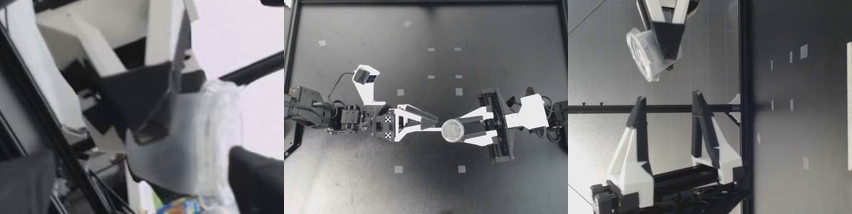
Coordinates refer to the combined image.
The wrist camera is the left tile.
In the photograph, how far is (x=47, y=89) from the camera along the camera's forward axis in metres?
0.813

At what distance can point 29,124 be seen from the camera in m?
0.708

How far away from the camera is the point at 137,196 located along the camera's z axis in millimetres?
1387

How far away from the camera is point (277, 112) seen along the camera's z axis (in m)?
1.587

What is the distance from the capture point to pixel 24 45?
0.788 meters

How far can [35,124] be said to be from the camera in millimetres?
732

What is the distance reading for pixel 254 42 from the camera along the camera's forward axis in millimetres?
1022

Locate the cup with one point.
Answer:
(196, 148)

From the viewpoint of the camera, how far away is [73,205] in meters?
0.826
